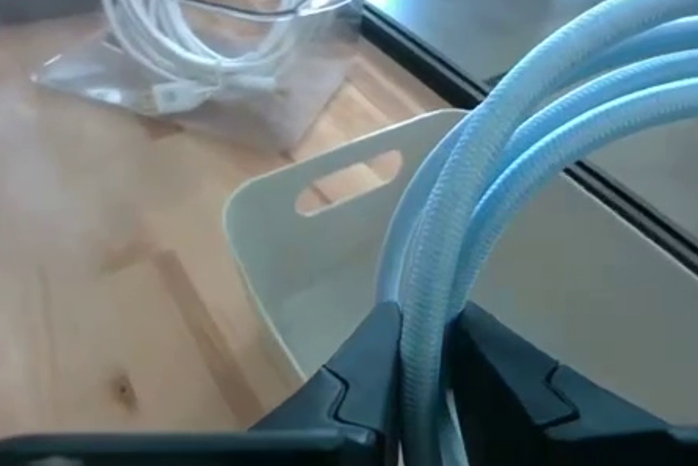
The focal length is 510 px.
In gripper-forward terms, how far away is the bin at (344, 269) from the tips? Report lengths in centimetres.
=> 15 centimeters
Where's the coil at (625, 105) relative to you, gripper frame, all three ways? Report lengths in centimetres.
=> 3 centimeters to the right; 5 centimeters up; 0 centimeters forward
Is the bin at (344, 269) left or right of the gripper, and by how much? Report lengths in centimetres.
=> 3 centimeters to the left
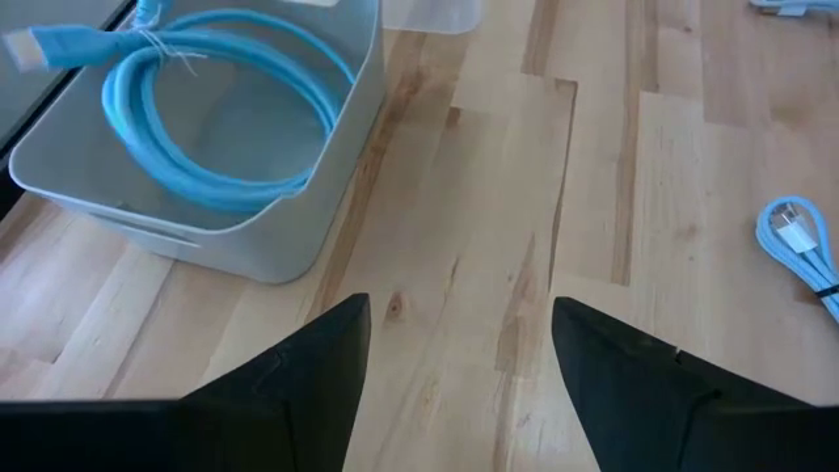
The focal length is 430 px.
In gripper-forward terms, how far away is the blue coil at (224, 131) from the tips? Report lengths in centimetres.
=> 21 centimeters
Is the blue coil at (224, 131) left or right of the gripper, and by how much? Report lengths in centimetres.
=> 15 centimeters to the left
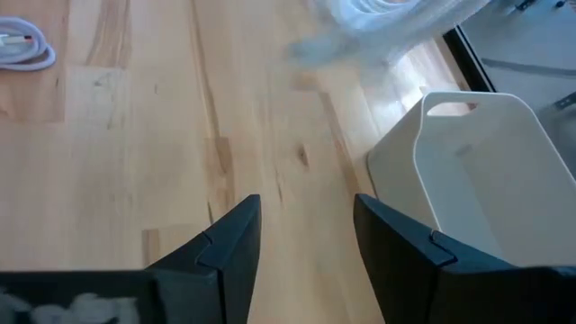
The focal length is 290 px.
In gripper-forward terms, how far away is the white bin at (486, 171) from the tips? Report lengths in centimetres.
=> 18 centimeters
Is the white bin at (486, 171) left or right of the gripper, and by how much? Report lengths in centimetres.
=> 19 centimeters to the right
